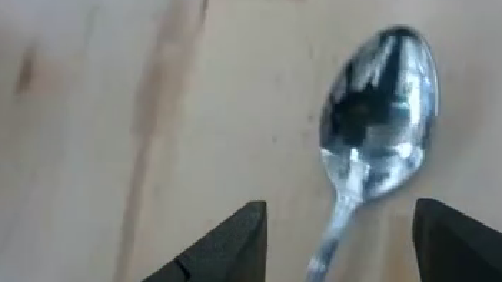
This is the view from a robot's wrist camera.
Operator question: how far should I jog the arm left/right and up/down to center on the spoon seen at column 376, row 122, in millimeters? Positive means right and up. (15, 9)
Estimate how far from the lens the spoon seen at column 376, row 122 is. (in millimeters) 150
